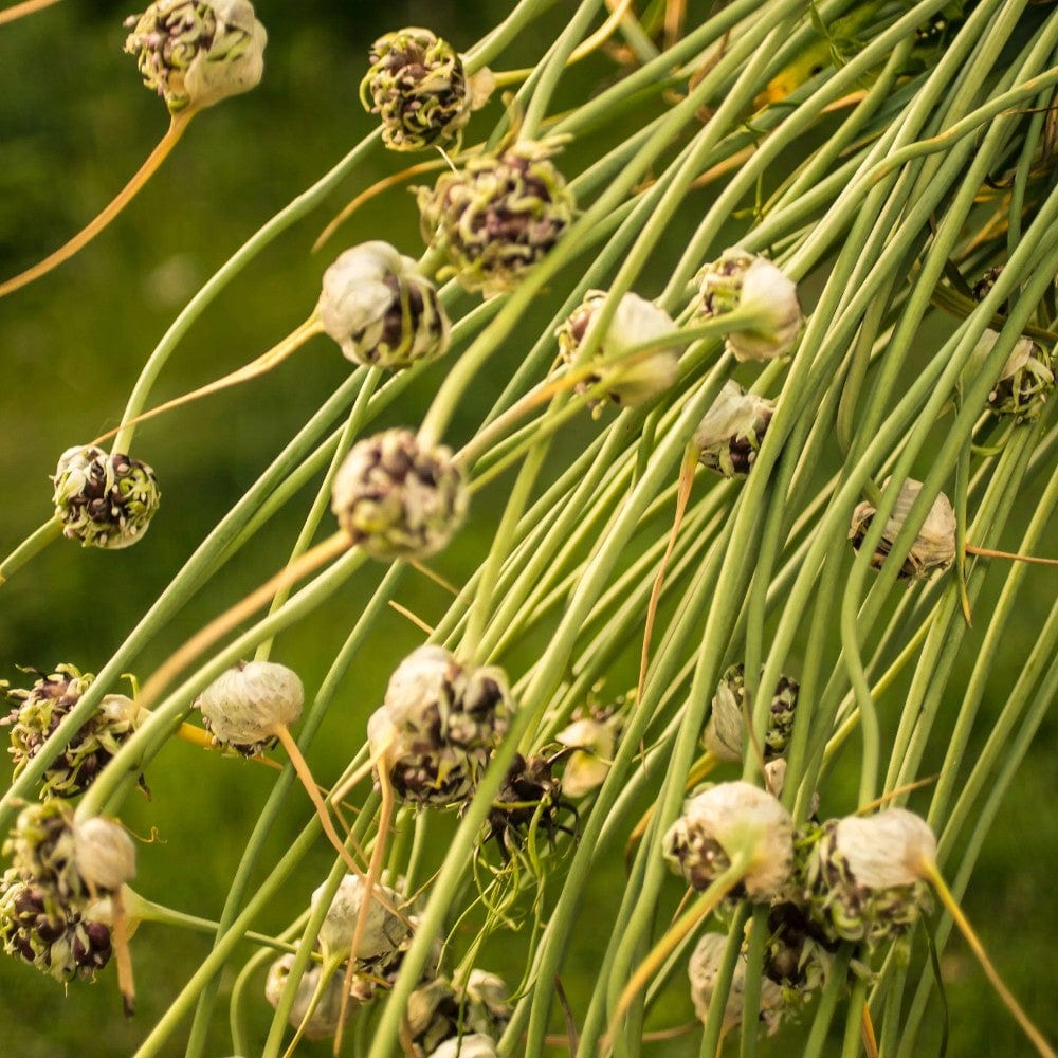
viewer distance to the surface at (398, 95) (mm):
645
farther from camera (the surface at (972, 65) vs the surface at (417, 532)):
surface at (972, 65)
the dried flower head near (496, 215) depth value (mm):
503
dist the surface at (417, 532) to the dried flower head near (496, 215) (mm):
92
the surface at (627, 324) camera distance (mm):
519
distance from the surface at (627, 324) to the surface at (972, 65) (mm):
226
